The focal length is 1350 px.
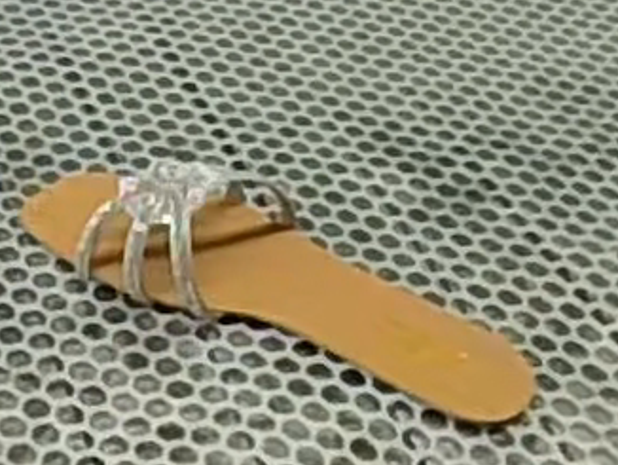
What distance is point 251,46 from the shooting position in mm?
823

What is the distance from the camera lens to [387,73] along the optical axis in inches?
32.65

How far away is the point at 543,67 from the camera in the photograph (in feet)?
2.83

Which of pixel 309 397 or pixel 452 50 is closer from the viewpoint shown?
pixel 309 397

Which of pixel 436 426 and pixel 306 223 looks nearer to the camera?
pixel 436 426

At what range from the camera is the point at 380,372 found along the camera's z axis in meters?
0.63

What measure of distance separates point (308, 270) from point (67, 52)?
22.2 cm

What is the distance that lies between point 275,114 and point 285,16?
0.359 feet

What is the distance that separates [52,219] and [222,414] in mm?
150

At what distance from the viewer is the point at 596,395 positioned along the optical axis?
64.4 cm

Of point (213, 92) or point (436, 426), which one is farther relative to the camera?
point (213, 92)

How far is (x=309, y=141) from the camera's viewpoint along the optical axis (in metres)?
0.76

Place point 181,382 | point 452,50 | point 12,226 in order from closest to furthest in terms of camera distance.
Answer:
1. point 181,382
2. point 12,226
3. point 452,50

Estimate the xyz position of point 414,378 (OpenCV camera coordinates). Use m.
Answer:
(0.047, 0.066, 0.628)

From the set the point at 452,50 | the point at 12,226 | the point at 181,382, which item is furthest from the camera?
the point at 452,50

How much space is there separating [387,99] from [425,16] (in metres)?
0.11

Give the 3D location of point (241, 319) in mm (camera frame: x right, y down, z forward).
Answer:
(-32, 41, 642)

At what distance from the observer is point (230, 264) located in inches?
26.35

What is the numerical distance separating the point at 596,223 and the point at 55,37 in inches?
12.92

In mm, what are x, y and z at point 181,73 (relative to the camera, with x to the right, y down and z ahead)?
(-75, -94, 791)

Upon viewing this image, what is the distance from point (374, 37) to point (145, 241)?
0.29 meters

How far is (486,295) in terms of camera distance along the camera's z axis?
684 millimetres

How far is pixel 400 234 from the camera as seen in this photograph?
71.1 centimetres
